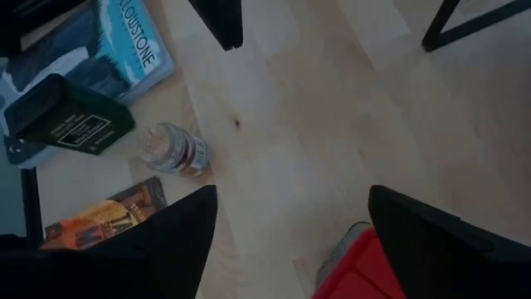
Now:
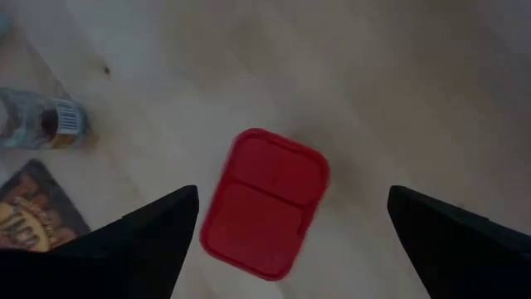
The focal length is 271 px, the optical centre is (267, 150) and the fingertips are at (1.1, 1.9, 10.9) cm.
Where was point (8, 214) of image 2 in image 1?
[122, 215]
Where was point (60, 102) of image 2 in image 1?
[197, 141]
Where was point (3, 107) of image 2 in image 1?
[168, 139]
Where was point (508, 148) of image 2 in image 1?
out of view
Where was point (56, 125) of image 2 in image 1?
[191, 160]
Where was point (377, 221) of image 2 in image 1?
out of view
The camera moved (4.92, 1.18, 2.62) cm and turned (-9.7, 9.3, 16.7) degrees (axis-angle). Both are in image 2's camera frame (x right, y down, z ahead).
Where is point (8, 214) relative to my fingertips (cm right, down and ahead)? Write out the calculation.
Match in image 1: (122, 215)
Lens distortion: small
Without the rotation = (122, 215) rotated by (9.7, -9.3, -16.7) degrees = (88, 220)
Disparity in x = 88 − 8 = 80 px
Pixels from centre = 88 − 267 = -179 px
Depth = (focal length × move right − pixels from centre × move ahead) ÷ disparity = (271 × 4.92 − (-179) × 2.62) ÷ 80 = (1333.32 − (-468.98)) ÷ 80 = 1802.3 ÷ 80 = 22.5 cm
Right of the camera ≈ -21.8 cm
Down from the camera ≈ 5.4 cm
Offset = (right, down, depth) − fingertips = (-21.8, 5.4, 22.5) − (1.1, 1.9, 10.9) = (-22.9, 3.5, 11.6) cm
Between the fingers? no
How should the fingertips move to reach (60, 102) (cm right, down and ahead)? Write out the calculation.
Match in image 1: (197, 141)
Lens distortion: small
Without the rotation = (197, 141) rotated by (9.7, -9.3, -16.7) degrees = (140, 122)
Disparity in x = 140 − 60 = 80 px
Pixels from centre = 140 − 267 = -127 px
Depth = (focal length × move right − pixels from centre × move ahead) ÷ disparity = (271 × 4.92 − (-127) × 2.62) ÷ 80 = (1333.32 − (-332.74)) ÷ 80 = 1666.06 ÷ 80 = 20.8 cm
Right of the camera ≈ -16.1 cm
Down from the camera ≈ -3.7 cm
Offset = (right, down, depth) − fingertips = (-16.1, -3.7, 20.8) − (1.1, 1.9, 10.9) = (-17.2, -5.6, 9.9) cm
Between the fingers? no
